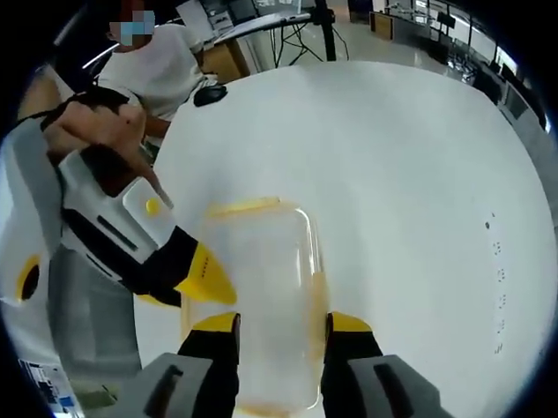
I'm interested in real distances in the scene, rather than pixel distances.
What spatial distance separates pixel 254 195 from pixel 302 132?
0.125 metres

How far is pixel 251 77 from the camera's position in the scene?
410 mm

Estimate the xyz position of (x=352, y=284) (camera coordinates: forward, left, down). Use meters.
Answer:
(0.170, -0.076, 0.077)

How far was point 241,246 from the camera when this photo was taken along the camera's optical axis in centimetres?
21.6

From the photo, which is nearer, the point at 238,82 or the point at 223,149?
the point at 223,149

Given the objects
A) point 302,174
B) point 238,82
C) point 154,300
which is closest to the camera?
point 154,300

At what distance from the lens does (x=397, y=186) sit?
201mm

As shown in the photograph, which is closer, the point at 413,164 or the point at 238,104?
the point at 413,164

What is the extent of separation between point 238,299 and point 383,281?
162mm

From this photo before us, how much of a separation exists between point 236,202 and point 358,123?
0.225 m

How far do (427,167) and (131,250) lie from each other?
0.320m

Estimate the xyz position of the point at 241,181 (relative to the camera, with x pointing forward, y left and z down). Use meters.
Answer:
(0.256, 0.052, -0.039)

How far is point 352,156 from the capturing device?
0.764 ft

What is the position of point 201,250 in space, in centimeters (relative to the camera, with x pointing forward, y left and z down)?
(8.5, 3.9, 2.0)

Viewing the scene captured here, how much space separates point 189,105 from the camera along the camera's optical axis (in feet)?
1.403

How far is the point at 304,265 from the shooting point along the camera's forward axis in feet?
0.625

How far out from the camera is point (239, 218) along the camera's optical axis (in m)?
0.232

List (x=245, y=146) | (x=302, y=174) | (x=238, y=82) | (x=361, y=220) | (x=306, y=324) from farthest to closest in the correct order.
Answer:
(x=238, y=82), (x=245, y=146), (x=302, y=174), (x=361, y=220), (x=306, y=324)

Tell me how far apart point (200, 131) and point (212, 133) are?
4.3 cm

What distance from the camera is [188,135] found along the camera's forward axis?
35.1 centimetres

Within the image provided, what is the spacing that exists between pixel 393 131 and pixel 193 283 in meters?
0.318

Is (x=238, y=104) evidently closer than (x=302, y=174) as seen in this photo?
No

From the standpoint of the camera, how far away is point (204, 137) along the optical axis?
32.8 centimetres
